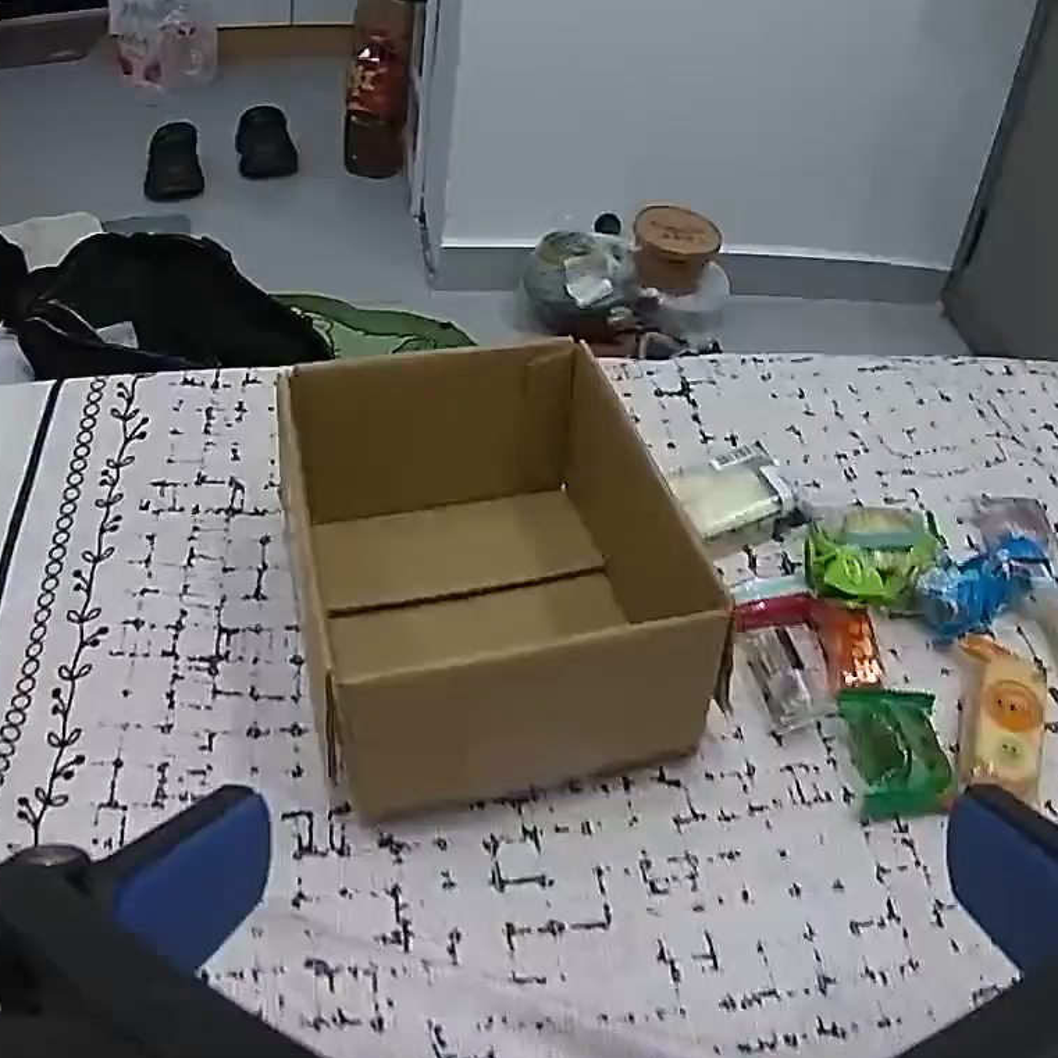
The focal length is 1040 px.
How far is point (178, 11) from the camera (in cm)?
203.6
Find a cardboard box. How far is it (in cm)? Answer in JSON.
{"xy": [512, 602], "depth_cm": 50.5}
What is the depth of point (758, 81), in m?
1.462
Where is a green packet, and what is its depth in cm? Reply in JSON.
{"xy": [898, 752], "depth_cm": 43.9}
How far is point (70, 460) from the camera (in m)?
0.540
